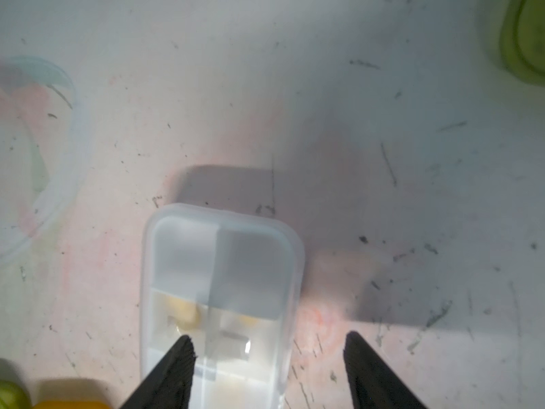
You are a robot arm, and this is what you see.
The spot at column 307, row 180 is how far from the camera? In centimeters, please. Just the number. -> 10.3
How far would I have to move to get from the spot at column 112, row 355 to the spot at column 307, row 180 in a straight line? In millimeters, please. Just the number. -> 151
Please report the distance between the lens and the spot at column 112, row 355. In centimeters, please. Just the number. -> 13.3
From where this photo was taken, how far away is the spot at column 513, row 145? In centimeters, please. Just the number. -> 8.9
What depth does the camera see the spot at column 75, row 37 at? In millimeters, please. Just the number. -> 112
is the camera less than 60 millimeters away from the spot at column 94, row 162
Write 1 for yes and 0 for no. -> 0
